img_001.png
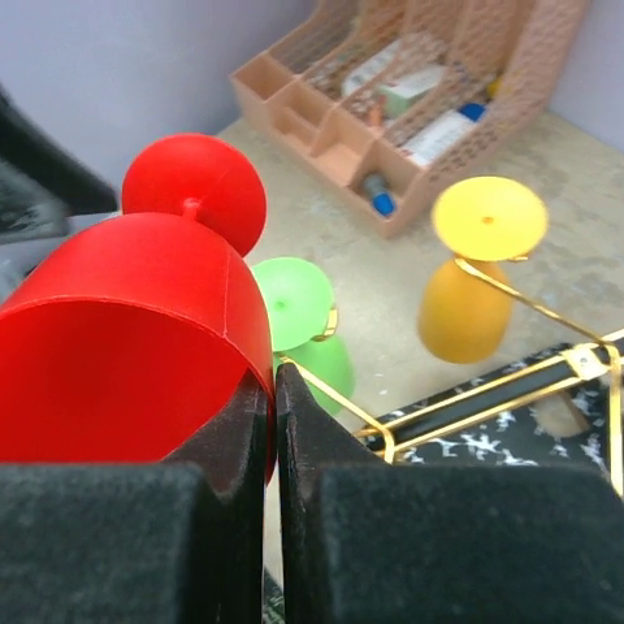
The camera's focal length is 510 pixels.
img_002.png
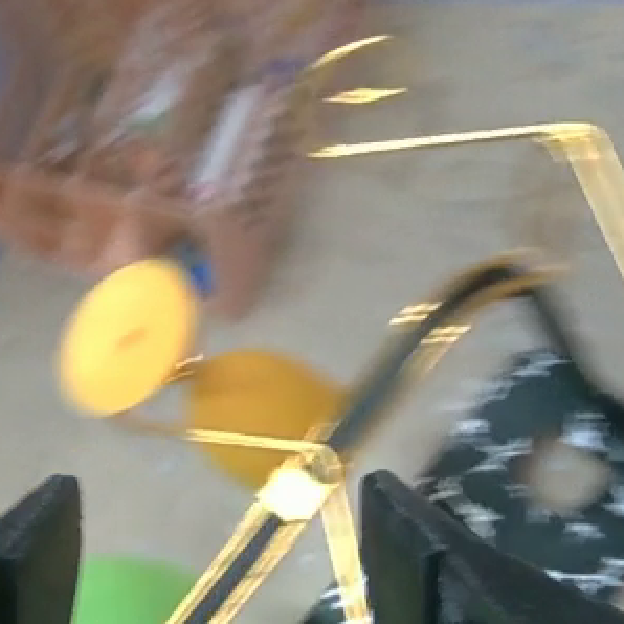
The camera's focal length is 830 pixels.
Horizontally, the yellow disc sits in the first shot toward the right.
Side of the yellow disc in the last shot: left.
